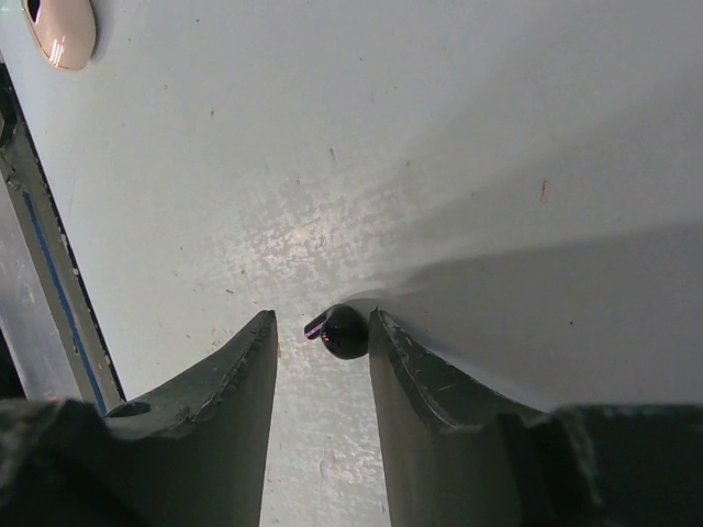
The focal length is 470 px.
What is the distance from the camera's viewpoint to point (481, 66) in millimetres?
107

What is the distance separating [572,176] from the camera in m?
0.101

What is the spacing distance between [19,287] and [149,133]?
44.3cm

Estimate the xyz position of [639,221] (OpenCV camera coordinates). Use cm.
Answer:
(5.6, -0.8, 9.5)

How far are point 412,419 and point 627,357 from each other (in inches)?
2.21

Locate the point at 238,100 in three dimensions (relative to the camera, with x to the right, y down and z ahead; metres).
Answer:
(-0.041, -0.059, 0.169)

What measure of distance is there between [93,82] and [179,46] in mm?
98

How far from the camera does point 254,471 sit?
9.3cm

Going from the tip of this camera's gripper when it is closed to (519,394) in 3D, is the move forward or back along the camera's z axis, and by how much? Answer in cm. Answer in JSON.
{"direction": "back", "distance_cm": 2.5}

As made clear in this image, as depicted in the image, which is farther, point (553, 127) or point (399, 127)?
point (399, 127)

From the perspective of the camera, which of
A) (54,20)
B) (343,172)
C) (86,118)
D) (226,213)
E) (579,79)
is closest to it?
(579,79)

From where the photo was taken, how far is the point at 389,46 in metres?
0.122

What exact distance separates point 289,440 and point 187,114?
0.489 feet

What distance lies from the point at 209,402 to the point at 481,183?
3.10 inches

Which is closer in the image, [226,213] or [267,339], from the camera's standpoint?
[267,339]

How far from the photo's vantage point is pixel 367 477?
17.8 centimetres

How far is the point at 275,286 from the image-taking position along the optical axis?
0.606 feet

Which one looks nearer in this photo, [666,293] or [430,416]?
[430,416]

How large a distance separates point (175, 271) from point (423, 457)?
0.205 m

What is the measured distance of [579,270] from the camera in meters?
0.105

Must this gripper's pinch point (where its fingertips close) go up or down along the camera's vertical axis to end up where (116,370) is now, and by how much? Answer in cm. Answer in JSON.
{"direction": "down", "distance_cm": 6.9}

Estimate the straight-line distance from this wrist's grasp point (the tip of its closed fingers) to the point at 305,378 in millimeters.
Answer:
49

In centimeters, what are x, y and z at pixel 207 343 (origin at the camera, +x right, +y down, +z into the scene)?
(-7.5, 4.1, 24.1)

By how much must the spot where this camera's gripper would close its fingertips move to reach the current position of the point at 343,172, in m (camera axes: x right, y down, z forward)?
(0.006, -0.045, -0.005)

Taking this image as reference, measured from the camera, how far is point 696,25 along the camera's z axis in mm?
82

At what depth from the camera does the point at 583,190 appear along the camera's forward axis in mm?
100

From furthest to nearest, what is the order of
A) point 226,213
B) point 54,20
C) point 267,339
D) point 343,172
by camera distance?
point 54,20 > point 226,213 > point 343,172 > point 267,339
